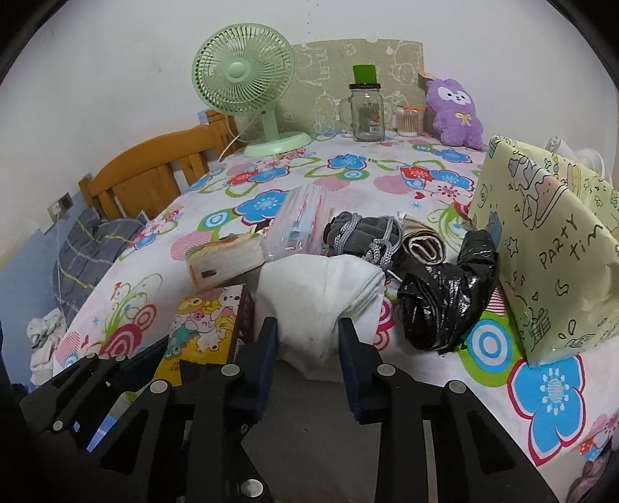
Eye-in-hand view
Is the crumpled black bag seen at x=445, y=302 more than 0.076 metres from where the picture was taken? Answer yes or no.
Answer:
yes
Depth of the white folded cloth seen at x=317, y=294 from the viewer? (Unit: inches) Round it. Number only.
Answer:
5
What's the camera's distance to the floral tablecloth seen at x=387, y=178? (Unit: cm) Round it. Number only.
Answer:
31
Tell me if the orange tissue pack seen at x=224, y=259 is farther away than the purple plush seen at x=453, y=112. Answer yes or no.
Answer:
no
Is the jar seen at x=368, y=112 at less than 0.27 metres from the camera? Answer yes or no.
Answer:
no
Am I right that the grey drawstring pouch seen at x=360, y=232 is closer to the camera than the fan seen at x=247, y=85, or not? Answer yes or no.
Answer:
yes
